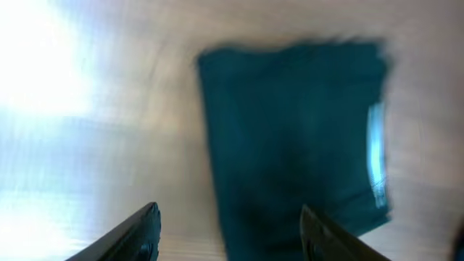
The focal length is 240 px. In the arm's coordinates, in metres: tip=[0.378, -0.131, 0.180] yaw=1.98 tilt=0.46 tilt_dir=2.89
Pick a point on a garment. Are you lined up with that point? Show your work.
Garment: at (291, 97)
Going straight down, the gripper lands at: (183, 144)
Gap right in the image ≈ 0.141 m
Gap up in the image ≈ 0.058 m
Image right, in the arm's axes = (cos(yaw), sin(yaw)) = (cos(1.98), sin(1.98)) = (-0.398, 0.917)
Image up, in the arm's axes = (-sin(yaw), cos(yaw)) = (-0.917, -0.398)
Move = gap right × image right + gap up × image up = 0.141 × (-0.398, 0.917) + 0.058 × (-0.917, -0.398) = (-0.109, 0.106) m
Goal = tip + move = (0.378, -0.131) + (-0.109, 0.106) = (0.269, -0.025) m
Distance to move = √((-0.109)² + 0.106²) = 0.152 m
Lined up (within 0.02 m)? 0.152 ≥ 0.02, so no
